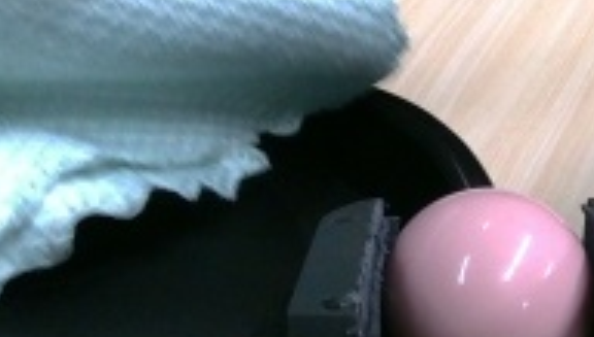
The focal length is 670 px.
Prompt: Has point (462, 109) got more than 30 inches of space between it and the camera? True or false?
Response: false

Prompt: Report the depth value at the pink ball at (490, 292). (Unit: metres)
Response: It's roughly 0.084 metres from the lens.

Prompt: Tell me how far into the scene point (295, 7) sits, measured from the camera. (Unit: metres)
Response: I'd estimate 0.102 metres.

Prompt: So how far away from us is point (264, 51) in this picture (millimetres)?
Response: It's about 105 millimetres away.

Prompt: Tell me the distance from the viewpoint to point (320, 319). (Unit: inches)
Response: I'd estimate 2.8 inches.

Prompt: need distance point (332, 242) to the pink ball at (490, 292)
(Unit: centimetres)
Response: 2.2 centimetres or so.

